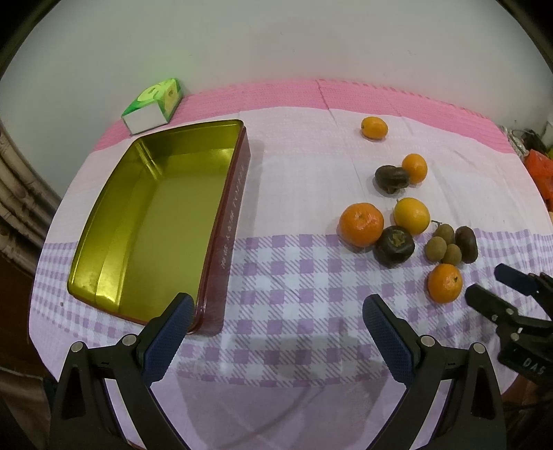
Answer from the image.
What's the depth of the empty gold-lined toffee tin at <155, 221> in this frame (inches)? Digits only.
=> 8.9
Now find how far pixel <343, 359> is from the empty gold-lined toffee tin at <155, 221>. Use inches. Digits only.
=> 9.6
Compute the depth of pixel <323, 80> in camera coordinates. Use inches. Digits only.
=> 14.9
